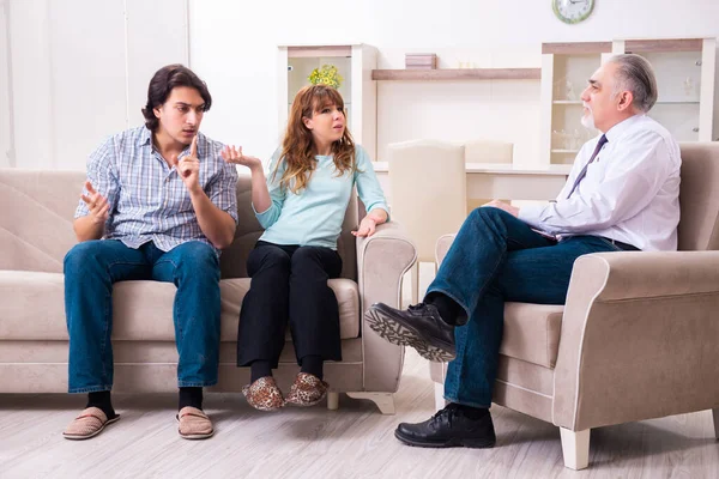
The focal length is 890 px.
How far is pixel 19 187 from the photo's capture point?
296cm

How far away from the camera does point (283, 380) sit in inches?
100

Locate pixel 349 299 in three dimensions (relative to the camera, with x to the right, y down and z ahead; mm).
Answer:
(-29, 171, 2500)

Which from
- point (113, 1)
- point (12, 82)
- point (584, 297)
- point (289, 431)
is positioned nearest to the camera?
point (584, 297)

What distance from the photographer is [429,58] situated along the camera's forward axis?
6.45 meters

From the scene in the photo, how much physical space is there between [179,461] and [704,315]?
1.36 m

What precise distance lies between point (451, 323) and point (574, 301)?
0.30 meters

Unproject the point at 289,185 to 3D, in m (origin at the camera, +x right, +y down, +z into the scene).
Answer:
(-0.22, -0.17, 2.83)

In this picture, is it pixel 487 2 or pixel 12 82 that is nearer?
pixel 12 82

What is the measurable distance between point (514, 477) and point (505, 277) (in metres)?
0.49

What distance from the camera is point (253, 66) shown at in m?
7.04

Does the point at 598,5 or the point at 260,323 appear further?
the point at 598,5

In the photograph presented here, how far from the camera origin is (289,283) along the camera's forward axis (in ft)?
8.17

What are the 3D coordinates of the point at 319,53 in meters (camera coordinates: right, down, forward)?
(-0.29, -1.36, 6.46)

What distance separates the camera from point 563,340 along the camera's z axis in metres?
2.11

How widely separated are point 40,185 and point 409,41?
418 cm

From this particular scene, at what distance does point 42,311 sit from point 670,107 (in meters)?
4.68

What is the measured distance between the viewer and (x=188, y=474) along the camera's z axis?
6.79 ft

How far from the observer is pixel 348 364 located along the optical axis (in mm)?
2545

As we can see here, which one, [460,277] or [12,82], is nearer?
[460,277]

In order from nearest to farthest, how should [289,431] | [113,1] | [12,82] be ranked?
1. [289,431]
2. [12,82]
3. [113,1]

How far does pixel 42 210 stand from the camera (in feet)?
9.69

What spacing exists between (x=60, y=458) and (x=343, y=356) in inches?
31.6
